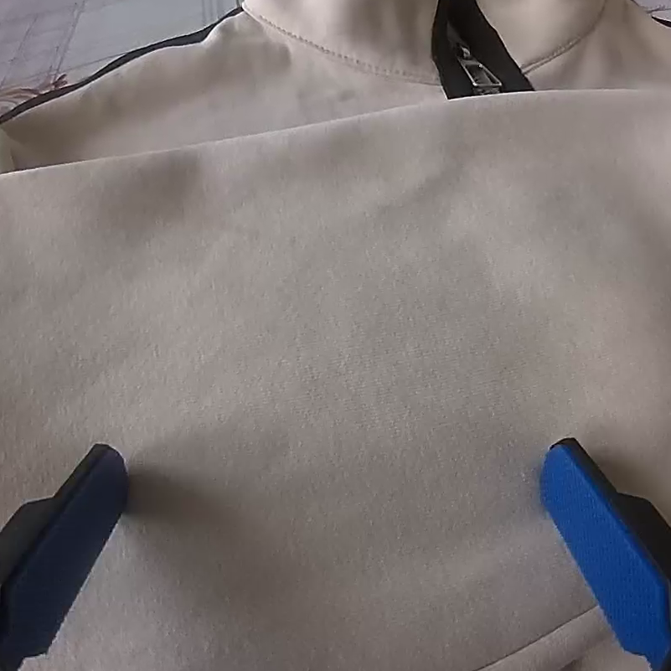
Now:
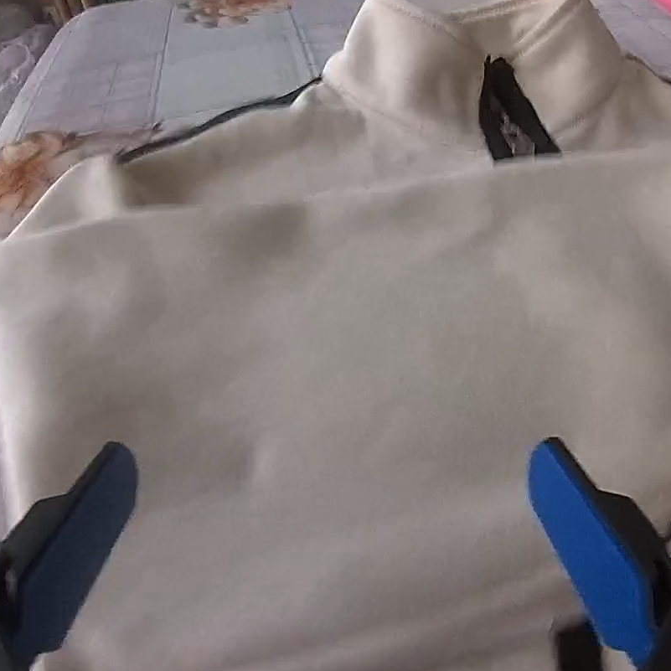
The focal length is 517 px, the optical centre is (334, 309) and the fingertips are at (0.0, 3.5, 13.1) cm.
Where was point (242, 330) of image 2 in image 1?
[119, 313]
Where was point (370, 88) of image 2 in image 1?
[296, 15]
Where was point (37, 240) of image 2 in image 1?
out of view
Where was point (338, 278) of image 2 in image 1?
[242, 245]
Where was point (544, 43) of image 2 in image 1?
out of view
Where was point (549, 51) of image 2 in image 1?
out of view
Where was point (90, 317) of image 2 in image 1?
out of view
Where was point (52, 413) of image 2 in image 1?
out of view
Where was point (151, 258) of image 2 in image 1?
[13, 230]
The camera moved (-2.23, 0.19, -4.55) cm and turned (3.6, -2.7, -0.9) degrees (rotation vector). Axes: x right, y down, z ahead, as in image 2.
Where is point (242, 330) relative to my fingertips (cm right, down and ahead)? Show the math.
Same point in image 1: (119, 313)
Lens distortion: too large to triangulate
Depth ~ 17.4 cm
Right of the camera = (x - centre x) * depth / focal length = (242 - 334) * 17.4 / 517 = -3.1 cm
Down from the camera = (y - centre y) * depth / focal length = (330 - 309) * 17.4 / 517 = 0.7 cm
From the fingertips = (right, down, depth) - fingertips = (-3.1, 0.7, 17.4) - (0.0, 3.5, 13.1) = (-3.1, -2.8, 4.3) cm
If I closed now, would that point be between the fingertips? no
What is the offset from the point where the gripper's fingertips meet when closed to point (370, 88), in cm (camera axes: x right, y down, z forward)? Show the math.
Same point in image 1: (296, 15)
Lens distortion: too large to triangulate
Depth ~ 23.8 cm
Right of the camera ~ 1.8 cm
Down from the camera ~ -10.9 cm
From the fingertips = (right, down, depth) - fingertips = (1.8, -10.9, 23.8) - (0.0, 3.5, 13.1) = (1.8, -14.4, 10.7) cm
If I closed now, would that point be between the fingertips? no
